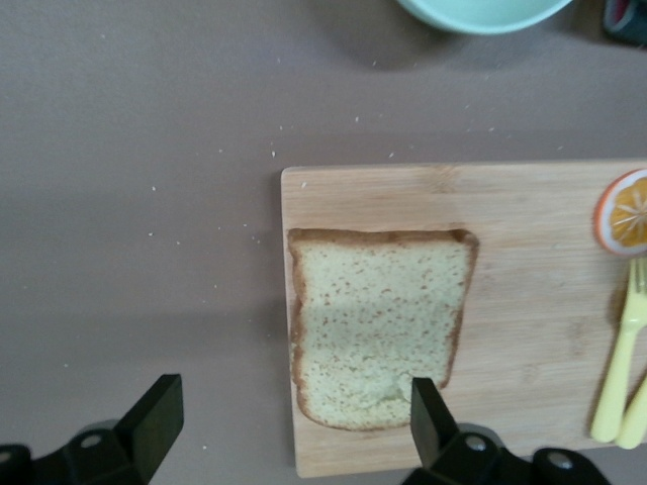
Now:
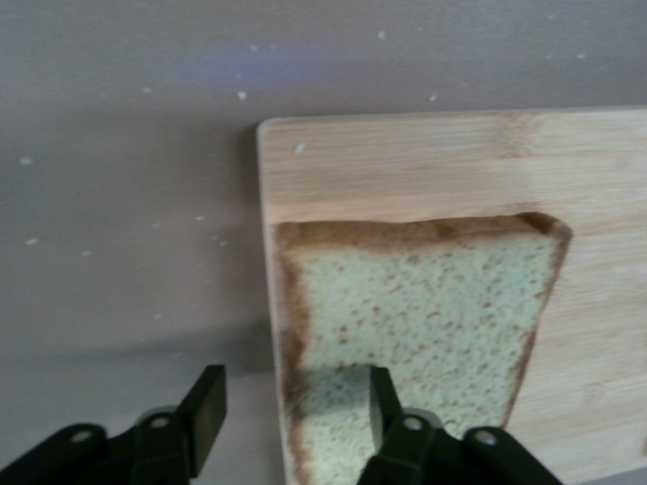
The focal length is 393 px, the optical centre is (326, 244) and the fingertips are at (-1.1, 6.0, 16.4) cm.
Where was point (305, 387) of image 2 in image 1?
[303, 332]
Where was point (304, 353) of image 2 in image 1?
[302, 308]
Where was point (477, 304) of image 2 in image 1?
[416, 286]
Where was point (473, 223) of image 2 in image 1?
[412, 233]
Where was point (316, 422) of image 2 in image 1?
[310, 360]
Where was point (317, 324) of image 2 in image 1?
[311, 290]
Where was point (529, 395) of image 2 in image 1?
[474, 368]
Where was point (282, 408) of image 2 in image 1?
[290, 351]
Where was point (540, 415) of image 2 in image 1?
[486, 387]
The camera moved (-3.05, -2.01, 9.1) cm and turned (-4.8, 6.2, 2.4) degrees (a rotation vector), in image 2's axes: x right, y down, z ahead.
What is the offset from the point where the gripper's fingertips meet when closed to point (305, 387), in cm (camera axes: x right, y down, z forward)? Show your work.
Match in image 1: (303, 332)
Lens distortion: small
Without the rotation = (303, 332) rotated by (4.8, -6.2, -2.4) degrees = (264, 301)
Parallax in y = 301 - 387 = -86 px
Pixels from centre = 301 - 244 = 57 px
Depth = (focal length · move down - pixels from centre · move ahead) / parallax = (393 · (-2.01) - 57 · 9.1) / (-86) = (-789.93 - 518.7) / (-86) = -1308.63 / (-86) = 15.2 cm
Right of the camera = (x - centre x) · depth / focal length = (305 - 326) · 15.2 / 393 = -0.8 cm
Down from the camera = (y - centre y) · depth / focal length = (387 - 244) · 15.2 / 393 = 5.5 cm
From the fingertips = (right, down, depth) - fingertips = (-0.8, 5.5, 15.2) - (-1.1, 6.0, 16.4) = (0.3, -0.5, -1.2) cm
Between the fingers? yes
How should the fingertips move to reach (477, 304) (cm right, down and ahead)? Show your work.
Match in image 1: (416, 286)
Lens distortion: small
Without the rotation = (416, 286) rotated by (4.8, -6.2, -2.4) degrees = (373, 250)
Parallax in x = 373 - 477 = -104 px
Pixels from centre = 373 - 326 = 47 px
Depth = (focal length · move right - pixels from centre · move ahead) / parallax = (393 · (-3.05) - 47 · 9.1) / (-104) = (-1198.65 - 427.7) / (-104) = -1626.35 / (-104) = 15.6 cm
Right of the camera = (x - centre x) · depth / focal length = (477 - 326) · 15.6 / 393 = 6.0 cm
Down from the camera = (y - centre y) · depth / focal length = (304 - 244) · 15.6 / 393 = 2.4 cm
From the fingertips = (right, down, depth) - fingertips = (6.0, 2.4, 15.6) - (-1.1, 6.0, 16.4) = (7.1, -3.6, -0.8) cm
Between the fingers? no
